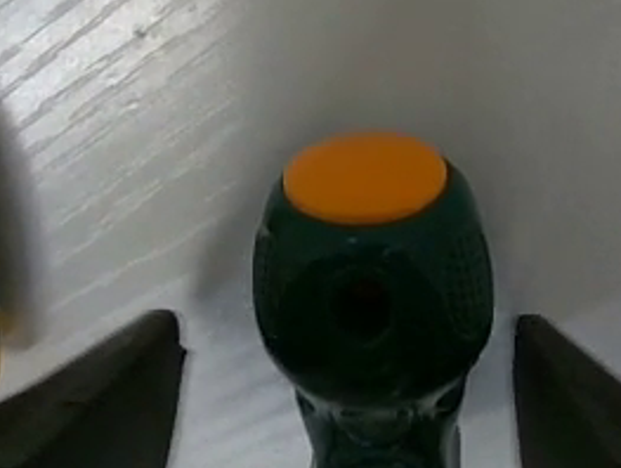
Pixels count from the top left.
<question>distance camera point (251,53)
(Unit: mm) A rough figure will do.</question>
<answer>139 mm.</answer>
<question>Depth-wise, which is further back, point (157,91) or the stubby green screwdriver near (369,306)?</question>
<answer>That's point (157,91).</answer>
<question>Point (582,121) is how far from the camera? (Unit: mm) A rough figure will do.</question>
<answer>The depth is 136 mm.</answer>
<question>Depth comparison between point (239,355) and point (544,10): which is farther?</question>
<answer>The farther one is point (239,355).</answer>
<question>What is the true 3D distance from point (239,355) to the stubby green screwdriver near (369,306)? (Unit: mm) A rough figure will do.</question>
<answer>My estimate is 47 mm.</answer>
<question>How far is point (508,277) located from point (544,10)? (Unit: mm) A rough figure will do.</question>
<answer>That's roughly 44 mm.</answer>
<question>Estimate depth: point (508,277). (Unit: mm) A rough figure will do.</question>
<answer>149 mm or so.</answer>
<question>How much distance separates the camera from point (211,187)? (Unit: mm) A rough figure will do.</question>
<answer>Depth: 149 mm.</answer>
